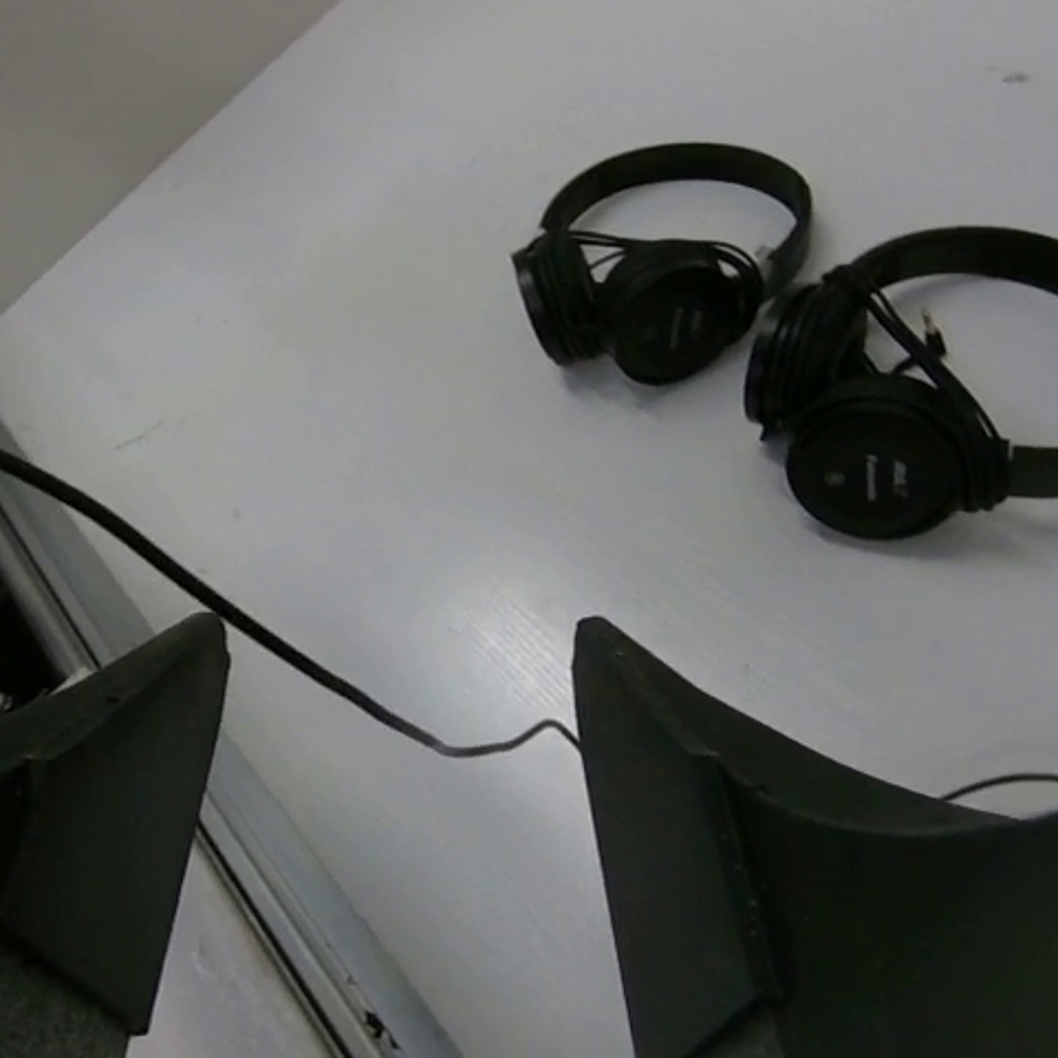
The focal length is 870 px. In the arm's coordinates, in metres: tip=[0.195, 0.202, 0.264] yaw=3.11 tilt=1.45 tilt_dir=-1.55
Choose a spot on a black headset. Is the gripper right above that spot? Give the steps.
Black headset: at (891, 452)
Spot straight below the gripper: (656, 883)
Error right in the image: about 0.121 m
Error up in the image: about 0.143 m
Image right, in the arm's axes = (cos(yaw), sin(yaw)) = (cos(3.11), sin(3.11)) = (-1.000, 0.032)
Image up, in the arm's axes = (-sin(yaw), cos(yaw)) = (-0.032, -1.000)
Move = error right * image right + error up * image up = 0.121 * (-1.000, 0.032) + 0.143 * (-0.032, -1.000) = (-0.126, -0.139) m
New position = tip + move = (0.195, 0.202) + (-0.126, -0.139) = (0.069, 0.063) m
Length of the move = sqrt((-0.126)^2 + (-0.139)^2) = 0.188 m
Lined up (within 0.02 m)? 0.188 >= 0.02, so no
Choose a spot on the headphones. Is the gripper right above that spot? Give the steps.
Headphones: at (677, 298)
Spot straight below the gripper: (656, 883)
Error right in the image: about 0.054 m
Error up in the image: about 0.249 m
Image right, in the arm's axes = (cos(yaw), sin(yaw)) = (cos(3.11), sin(3.11)) = (-1.000, 0.032)
Image up, in the arm's axes = (-sin(yaw), cos(yaw)) = (-0.032, -1.000)
Move = error right * image right + error up * image up = 0.054 * (-1.000, 0.032) + 0.249 * (-0.032, -1.000) = (-0.062, -0.247) m
New position = tip + move = (0.195, 0.202) + (-0.062, -0.247) = (0.133, -0.045) m
Length of the move = sqrt((-0.062)^2 + (-0.247)^2) = 0.255 m
Lined up (within 0.02 m)? 0.255 >= 0.02, so no
